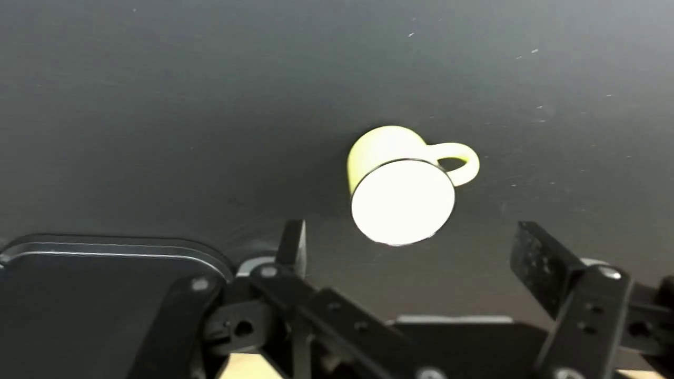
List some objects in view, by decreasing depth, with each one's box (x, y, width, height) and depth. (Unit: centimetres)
- black plastic tray: [0, 235, 233, 144], 39.9 cm
- yellow mug: [347, 126, 133, 120], 33.3 cm

